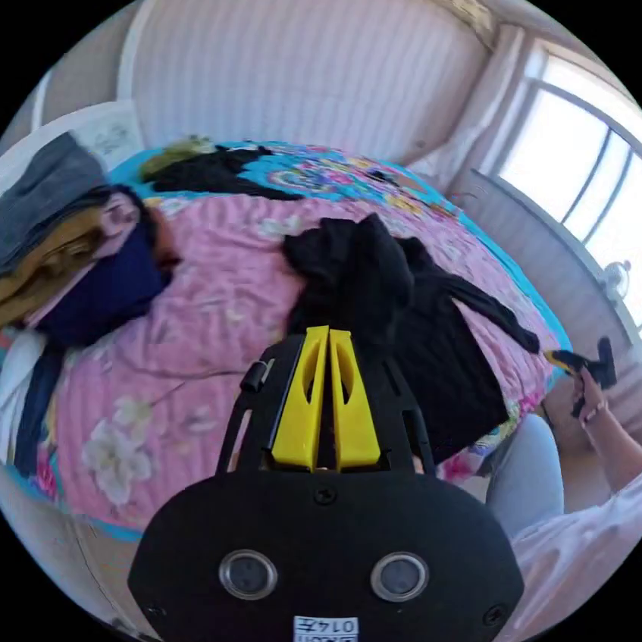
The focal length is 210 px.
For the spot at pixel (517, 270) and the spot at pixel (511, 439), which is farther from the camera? The spot at pixel (517, 270) is deeper.
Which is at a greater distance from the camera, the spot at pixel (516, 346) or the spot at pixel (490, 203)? Probably the spot at pixel (490, 203).
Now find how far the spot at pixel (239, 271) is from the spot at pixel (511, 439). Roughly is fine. I get 1088 millimetres.
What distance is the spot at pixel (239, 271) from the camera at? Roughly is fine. The camera is 595 millimetres from the spot at pixel (239, 271).
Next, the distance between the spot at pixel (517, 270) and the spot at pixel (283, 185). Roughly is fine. About 1848 millimetres.
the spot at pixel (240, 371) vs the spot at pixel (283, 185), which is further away The spot at pixel (283, 185) is the farther one.
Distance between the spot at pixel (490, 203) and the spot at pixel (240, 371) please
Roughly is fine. Approximately 3286 millimetres.
